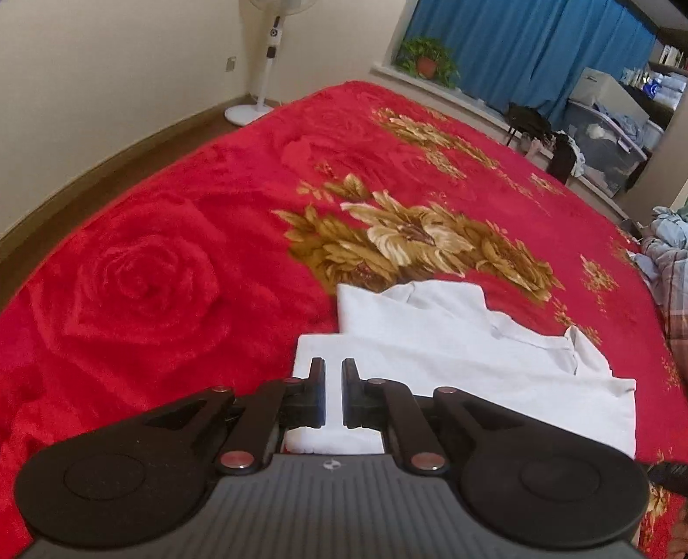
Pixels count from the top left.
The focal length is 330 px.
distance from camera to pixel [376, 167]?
Estimated at 592mm.
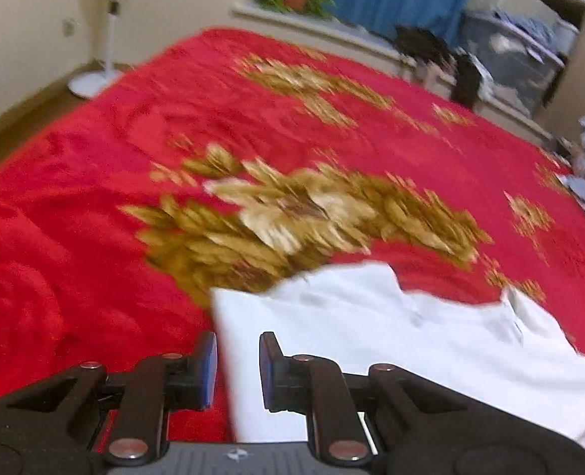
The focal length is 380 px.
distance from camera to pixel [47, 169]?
Estimated at 351mm.
